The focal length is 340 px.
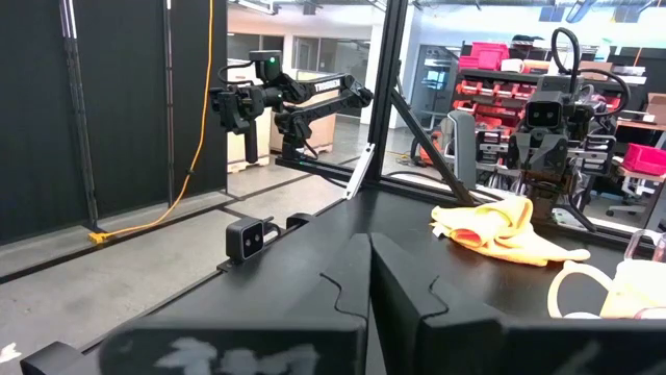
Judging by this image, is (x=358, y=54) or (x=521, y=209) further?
(x=358, y=54)

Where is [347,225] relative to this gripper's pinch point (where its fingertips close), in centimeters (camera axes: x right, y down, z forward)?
(1.5, 4.4, 48.2)

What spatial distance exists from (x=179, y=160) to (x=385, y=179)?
6.836 feet

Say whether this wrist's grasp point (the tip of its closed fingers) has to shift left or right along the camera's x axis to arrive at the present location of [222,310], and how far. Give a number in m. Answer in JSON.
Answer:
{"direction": "left", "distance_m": 0.127}

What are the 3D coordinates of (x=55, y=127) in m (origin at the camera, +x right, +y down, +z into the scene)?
(-1.526, -0.344, 1.832)

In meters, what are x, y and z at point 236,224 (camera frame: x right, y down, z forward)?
(-0.126, 0.045, 0.442)

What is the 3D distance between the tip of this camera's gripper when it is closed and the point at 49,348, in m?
0.326

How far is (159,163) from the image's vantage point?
235.8 centimetres

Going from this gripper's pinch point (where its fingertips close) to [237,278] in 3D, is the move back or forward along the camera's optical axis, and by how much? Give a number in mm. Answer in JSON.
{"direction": "forward", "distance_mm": 299}

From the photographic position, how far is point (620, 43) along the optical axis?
3995 millimetres

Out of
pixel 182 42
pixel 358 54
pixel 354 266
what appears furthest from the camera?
pixel 358 54

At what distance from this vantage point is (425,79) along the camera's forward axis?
4.899 m

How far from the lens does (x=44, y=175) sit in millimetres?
1845

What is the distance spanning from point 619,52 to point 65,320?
5527 mm

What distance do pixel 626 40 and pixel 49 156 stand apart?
5.732 m

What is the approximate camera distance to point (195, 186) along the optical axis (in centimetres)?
265.9

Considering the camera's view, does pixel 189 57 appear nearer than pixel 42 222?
No

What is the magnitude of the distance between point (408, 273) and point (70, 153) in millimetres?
2408

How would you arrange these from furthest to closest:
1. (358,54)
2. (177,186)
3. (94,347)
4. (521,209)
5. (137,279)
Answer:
(358,54) > (177,186) > (137,279) > (521,209) > (94,347)

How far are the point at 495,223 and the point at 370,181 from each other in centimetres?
31.1

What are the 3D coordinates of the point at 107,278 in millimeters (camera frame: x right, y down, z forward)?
(-1180, 464, 1746)

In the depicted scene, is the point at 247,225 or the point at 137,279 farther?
the point at 137,279

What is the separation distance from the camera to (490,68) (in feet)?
7.531

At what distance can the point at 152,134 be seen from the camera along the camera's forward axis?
7.438ft

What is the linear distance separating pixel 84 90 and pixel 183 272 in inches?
46.49

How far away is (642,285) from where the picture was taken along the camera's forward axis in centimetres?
22.1

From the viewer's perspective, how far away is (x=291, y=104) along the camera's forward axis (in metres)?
0.875
